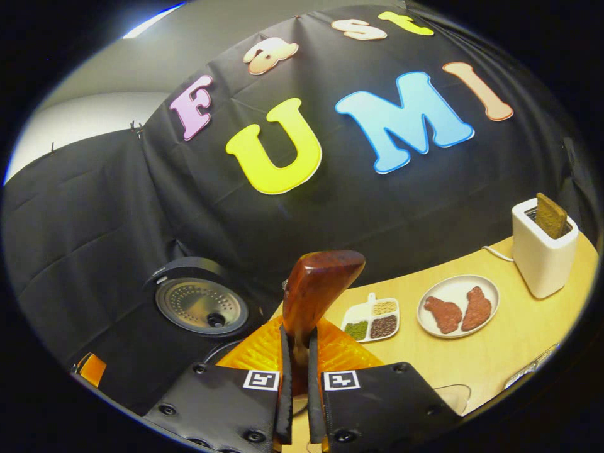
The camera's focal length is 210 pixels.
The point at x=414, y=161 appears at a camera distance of 21 inches.
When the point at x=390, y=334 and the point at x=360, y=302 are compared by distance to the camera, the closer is the point at x=390, y=334.
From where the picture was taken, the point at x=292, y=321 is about 4 inches away.
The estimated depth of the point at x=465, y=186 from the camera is 19 inches.
